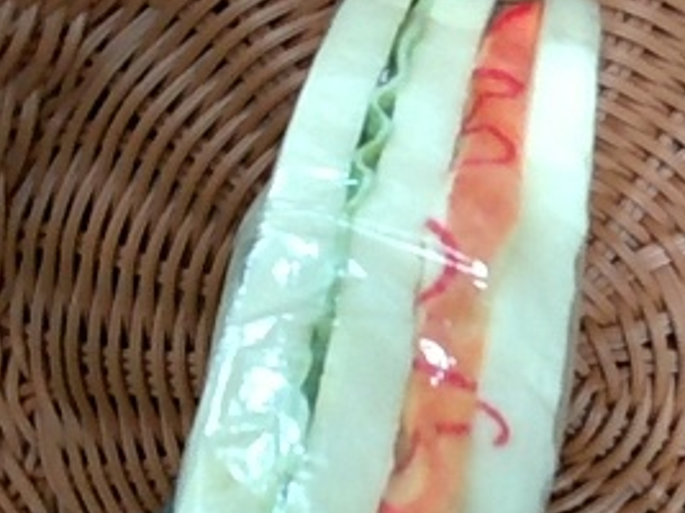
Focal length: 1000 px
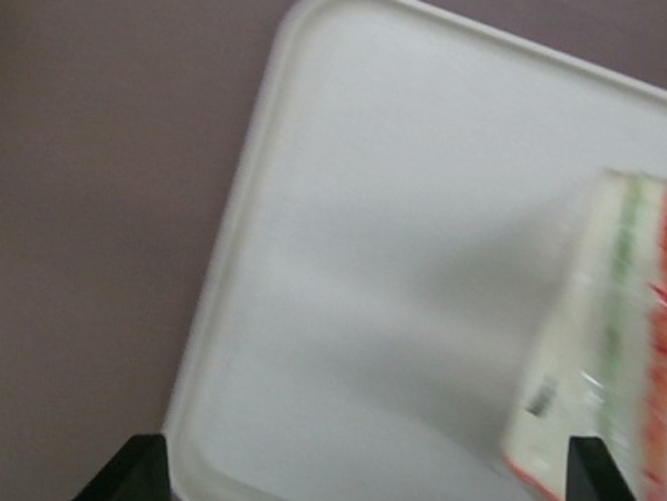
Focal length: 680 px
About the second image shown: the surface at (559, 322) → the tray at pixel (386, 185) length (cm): 9.9
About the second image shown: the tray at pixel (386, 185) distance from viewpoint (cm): 30.2
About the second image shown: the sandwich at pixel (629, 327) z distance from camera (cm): 28.7
